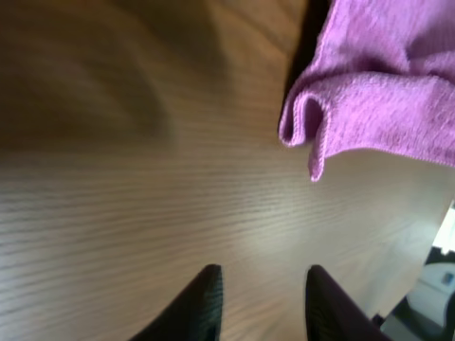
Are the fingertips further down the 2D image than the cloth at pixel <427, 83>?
yes
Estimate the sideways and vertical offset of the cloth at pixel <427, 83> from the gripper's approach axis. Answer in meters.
right 0.120; up 0.032
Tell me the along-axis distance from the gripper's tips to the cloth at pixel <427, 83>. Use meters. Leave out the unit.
0.155
